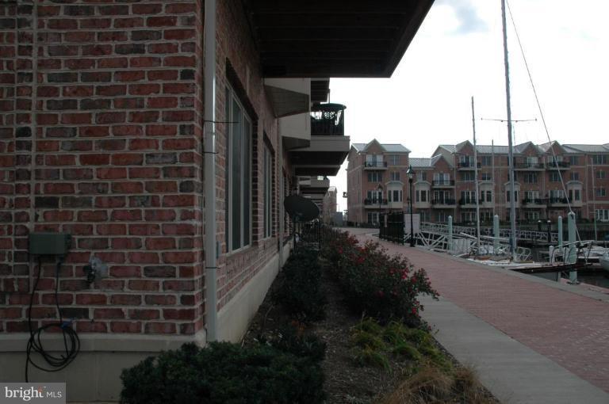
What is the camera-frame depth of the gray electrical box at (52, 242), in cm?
383.0
